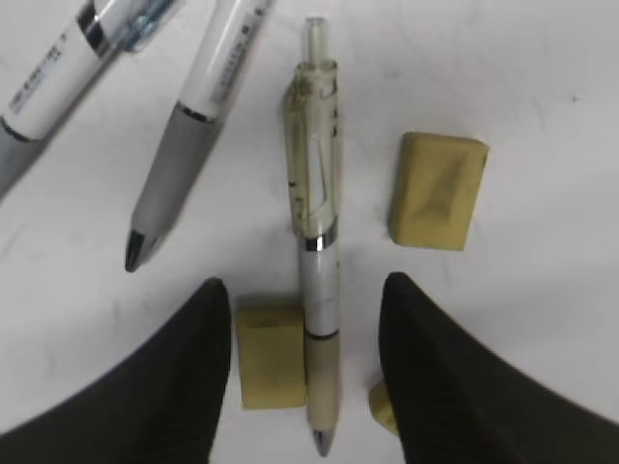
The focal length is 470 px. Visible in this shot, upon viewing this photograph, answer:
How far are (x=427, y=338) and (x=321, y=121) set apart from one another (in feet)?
0.208

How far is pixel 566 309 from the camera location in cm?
16.1

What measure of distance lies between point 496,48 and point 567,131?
0.108 feet

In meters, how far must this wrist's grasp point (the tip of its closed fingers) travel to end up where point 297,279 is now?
0.033

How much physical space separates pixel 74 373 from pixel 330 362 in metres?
0.089

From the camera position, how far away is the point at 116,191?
14.2 cm

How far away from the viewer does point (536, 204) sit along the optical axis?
147 millimetres

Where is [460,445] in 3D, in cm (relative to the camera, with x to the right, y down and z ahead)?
(2.1, 3.3, 6.8)

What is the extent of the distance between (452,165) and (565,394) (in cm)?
10.7

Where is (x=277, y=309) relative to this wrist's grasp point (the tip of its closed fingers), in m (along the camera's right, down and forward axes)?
(-0.010, 0.005, 0.033)

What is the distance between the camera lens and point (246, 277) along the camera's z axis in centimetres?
15.4

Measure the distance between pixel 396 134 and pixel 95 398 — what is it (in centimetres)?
10.1

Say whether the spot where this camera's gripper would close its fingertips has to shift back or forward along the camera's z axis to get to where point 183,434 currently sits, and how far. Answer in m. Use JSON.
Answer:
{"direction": "back", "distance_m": 0.041}

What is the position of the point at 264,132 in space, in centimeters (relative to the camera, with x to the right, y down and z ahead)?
(-1.4, -2.3, 13.6)

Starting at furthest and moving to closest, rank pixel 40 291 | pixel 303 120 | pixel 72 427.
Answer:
1. pixel 40 291
2. pixel 303 120
3. pixel 72 427

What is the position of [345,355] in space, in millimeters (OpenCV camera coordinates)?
(12, 49, 166)

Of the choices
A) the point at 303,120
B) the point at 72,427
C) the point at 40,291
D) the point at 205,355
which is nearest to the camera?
the point at 72,427

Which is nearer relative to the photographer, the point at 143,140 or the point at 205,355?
the point at 205,355

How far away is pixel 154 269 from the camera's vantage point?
0.152 metres

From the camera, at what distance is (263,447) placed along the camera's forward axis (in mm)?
181

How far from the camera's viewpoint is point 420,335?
90 millimetres

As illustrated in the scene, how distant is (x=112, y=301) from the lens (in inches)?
6.14

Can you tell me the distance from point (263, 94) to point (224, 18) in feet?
0.074

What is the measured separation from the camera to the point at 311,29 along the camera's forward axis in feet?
0.412

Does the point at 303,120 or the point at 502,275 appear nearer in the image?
the point at 303,120

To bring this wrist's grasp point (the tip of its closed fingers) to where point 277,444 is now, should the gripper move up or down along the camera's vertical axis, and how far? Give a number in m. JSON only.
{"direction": "down", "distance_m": 0.062}

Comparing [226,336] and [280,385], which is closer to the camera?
[226,336]
